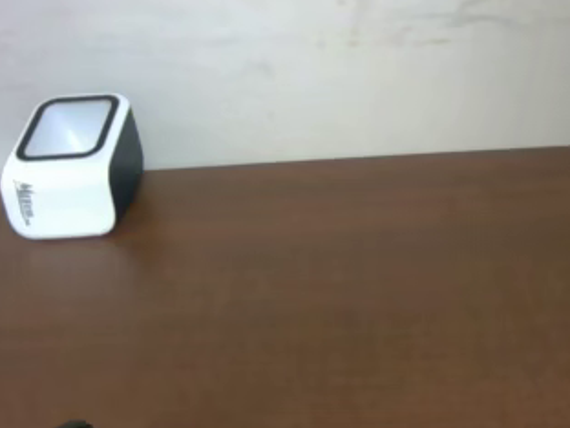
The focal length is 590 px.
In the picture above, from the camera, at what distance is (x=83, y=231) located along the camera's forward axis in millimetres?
539

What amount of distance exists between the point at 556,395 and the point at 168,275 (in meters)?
0.29

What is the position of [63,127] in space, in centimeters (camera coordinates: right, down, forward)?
(-19.1, -7.6, 56.5)

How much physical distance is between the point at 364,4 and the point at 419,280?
11.22 inches

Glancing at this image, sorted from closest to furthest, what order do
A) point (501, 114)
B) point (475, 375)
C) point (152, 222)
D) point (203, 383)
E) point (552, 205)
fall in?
point (475, 375), point (203, 383), point (552, 205), point (152, 222), point (501, 114)

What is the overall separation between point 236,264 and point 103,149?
6.26 inches

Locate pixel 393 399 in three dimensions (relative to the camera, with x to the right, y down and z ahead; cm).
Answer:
(6.0, 10.3, 32.1)

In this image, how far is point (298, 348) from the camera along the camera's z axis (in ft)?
1.22

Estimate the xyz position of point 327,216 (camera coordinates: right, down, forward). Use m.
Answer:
(0.039, 0.003, 0.522)

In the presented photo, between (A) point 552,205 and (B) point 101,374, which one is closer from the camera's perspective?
(B) point 101,374

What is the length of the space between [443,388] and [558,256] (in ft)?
0.54

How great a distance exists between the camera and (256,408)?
333 millimetres

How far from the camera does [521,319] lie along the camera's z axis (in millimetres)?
364

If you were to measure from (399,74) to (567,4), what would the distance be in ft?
0.57

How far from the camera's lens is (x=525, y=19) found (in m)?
0.55

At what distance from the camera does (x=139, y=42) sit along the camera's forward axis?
1.984 ft

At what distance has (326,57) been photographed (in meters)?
0.59

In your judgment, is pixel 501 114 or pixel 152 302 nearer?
pixel 152 302

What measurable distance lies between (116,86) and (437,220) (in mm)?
348

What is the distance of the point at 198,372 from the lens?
36.7 centimetres

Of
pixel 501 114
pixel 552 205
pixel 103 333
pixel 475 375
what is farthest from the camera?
pixel 501 114

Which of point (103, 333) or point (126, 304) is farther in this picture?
point (126, 304)

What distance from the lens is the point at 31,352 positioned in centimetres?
40.9
